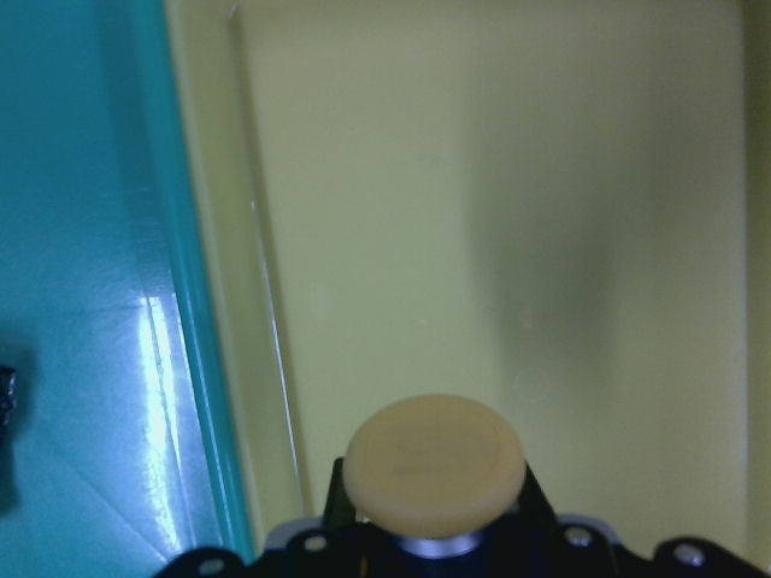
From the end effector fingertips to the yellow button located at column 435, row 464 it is 1.7 inches.
